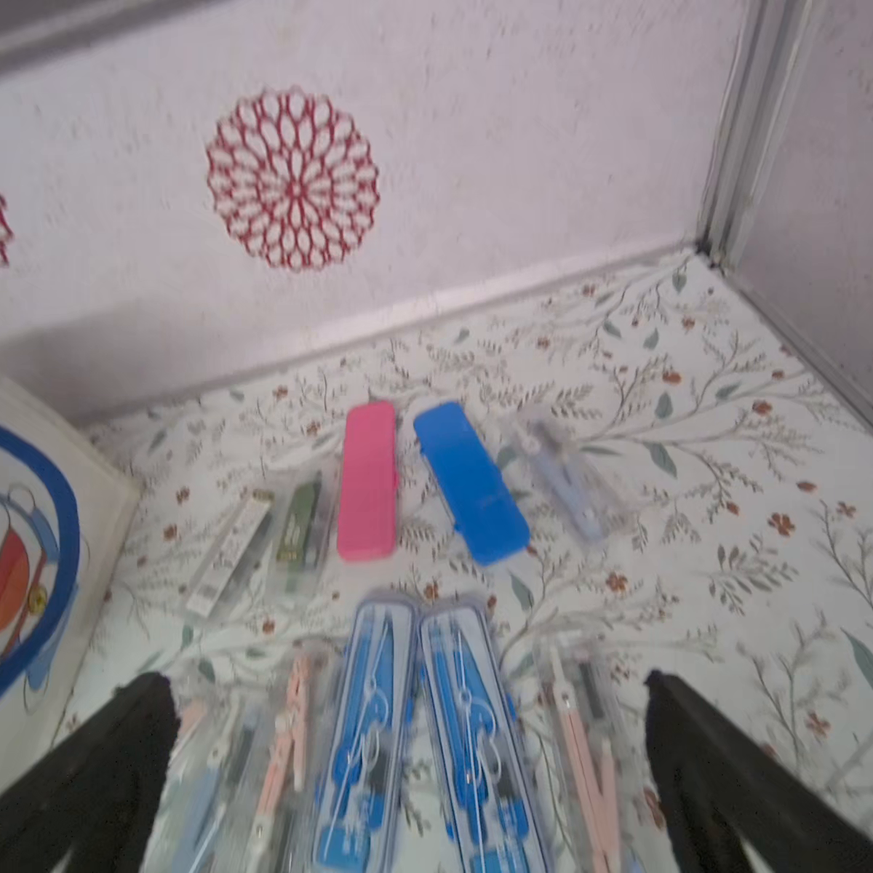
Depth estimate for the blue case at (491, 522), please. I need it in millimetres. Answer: About 397 millimetres.
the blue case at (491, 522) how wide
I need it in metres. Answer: About 0.053 metres.
